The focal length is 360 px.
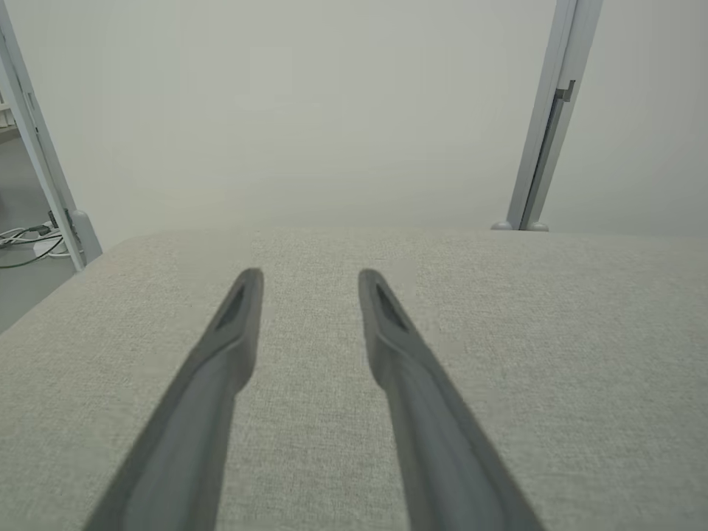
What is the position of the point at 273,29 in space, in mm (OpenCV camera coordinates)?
(-136, -401, 587)

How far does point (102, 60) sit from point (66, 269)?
2.280ft

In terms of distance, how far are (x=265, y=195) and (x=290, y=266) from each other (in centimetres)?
42.7

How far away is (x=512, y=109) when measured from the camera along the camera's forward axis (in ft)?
2.092

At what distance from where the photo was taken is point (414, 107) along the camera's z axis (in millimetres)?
643

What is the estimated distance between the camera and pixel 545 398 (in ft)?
0.785

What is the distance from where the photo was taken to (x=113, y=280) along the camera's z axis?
0.365 meters

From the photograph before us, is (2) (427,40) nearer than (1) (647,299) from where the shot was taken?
No

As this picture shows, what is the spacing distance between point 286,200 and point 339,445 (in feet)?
2.002

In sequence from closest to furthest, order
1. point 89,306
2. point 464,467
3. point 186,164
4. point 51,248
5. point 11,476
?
point 464,467 < point 11,476 < point 89,306 < point 186,164 < point 51,248

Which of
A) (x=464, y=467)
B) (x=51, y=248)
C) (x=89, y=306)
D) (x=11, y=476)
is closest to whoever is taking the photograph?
(x=464, y=467)

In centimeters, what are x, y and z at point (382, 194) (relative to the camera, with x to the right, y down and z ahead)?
(5.7, -14.4, 73.4)

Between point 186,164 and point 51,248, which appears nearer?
point 186,164

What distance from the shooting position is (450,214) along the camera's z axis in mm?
748

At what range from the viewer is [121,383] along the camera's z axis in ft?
0.797

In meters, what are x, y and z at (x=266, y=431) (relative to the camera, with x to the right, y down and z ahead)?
(-0.053, 0.101, 0.218)

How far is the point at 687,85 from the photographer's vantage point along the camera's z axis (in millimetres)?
604

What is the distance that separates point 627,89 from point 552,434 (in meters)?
0.651

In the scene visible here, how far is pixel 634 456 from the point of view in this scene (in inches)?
8.23

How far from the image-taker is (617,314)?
30.7 centimetres

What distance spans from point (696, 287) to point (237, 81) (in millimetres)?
698

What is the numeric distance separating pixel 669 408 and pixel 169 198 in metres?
0.844

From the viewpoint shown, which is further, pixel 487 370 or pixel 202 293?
pixel 202 293
